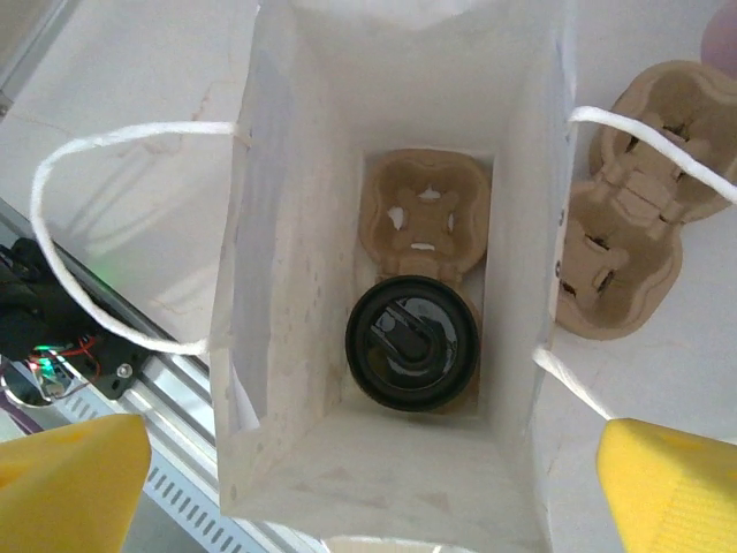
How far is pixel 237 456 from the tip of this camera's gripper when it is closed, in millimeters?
97

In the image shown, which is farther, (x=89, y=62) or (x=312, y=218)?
(x=89, y=62)

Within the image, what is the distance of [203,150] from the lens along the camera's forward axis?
18.18 inches

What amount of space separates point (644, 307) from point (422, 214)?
0.193 meters

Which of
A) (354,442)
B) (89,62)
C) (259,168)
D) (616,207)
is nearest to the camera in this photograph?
(259,168)

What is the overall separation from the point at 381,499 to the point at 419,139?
0.262 meters

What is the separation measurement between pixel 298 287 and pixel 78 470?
0.178 m

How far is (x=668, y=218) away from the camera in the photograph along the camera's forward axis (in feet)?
1.089

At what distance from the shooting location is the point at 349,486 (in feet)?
0.614

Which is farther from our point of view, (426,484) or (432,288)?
(432,288)

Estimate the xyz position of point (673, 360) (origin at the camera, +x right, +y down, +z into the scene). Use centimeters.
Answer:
(26.1, 7.1, 38.1)

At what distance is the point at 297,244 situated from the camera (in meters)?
0.242

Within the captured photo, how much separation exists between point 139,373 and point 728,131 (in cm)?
55.7

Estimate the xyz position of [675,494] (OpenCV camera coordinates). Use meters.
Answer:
(0.050, 0.035, 0.072)

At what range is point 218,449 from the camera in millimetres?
158

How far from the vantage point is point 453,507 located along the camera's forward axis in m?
0.174

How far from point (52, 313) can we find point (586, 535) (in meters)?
0.503

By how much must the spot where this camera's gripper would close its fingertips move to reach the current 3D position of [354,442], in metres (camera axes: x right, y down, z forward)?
(-0.008, 0.058, 0.155)

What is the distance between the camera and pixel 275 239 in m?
0.211

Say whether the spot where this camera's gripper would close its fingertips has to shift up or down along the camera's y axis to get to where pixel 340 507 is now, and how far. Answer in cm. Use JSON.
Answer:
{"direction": "down", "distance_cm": 5.2}

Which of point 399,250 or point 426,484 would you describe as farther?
point 399,250

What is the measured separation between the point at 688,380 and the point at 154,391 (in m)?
0.490

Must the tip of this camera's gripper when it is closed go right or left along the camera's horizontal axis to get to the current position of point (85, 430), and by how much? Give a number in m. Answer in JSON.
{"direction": "left", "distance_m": 0.053}

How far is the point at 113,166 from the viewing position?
476mm

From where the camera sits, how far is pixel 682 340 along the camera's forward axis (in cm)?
38.1

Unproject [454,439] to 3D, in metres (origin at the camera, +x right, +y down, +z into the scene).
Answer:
(0.052, 0.096, 0.265)

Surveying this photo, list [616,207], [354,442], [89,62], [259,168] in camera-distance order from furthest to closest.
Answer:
[89,62] → [616,207] → [354,442] → [259,168]
